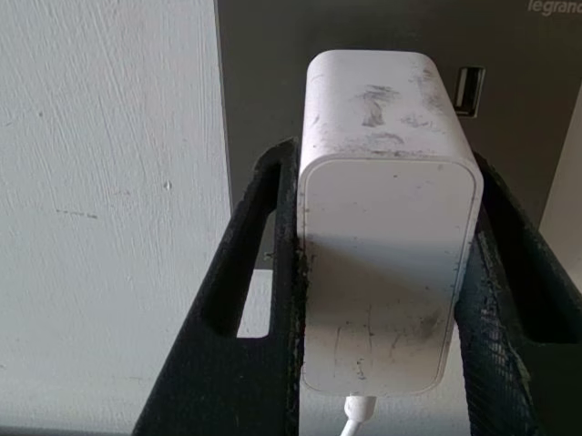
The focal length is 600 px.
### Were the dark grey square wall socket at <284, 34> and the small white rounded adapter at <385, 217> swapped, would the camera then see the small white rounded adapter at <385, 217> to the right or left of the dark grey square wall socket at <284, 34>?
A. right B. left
B

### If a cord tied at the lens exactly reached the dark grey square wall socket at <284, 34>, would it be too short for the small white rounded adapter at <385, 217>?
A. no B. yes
A

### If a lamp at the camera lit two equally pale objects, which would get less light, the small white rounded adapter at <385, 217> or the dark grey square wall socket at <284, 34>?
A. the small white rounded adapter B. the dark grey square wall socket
B

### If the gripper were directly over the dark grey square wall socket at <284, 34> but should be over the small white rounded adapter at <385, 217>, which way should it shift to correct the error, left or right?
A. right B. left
A

